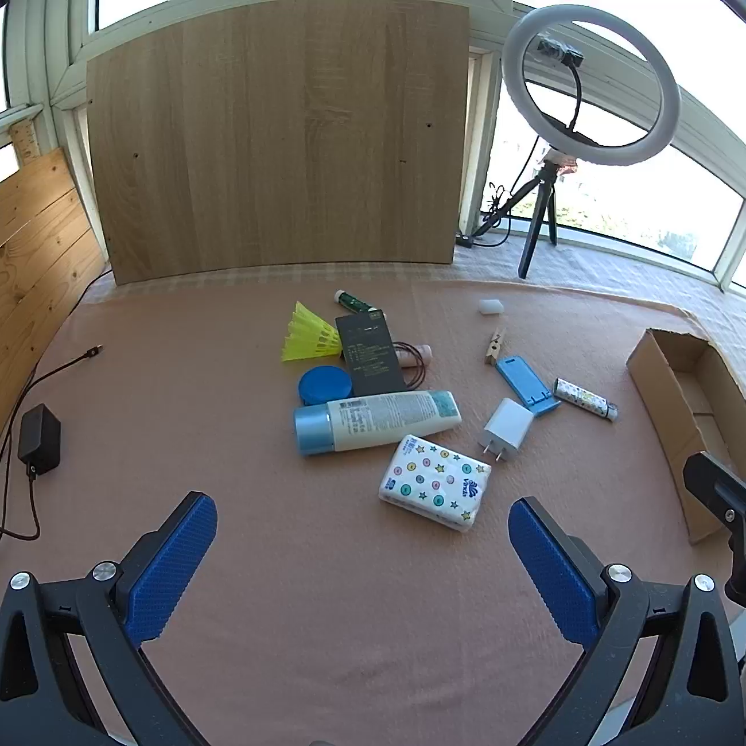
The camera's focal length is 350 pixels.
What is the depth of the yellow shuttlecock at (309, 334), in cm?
35.0
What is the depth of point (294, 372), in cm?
35.4
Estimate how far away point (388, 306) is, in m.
0.423
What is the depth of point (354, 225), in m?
0.454
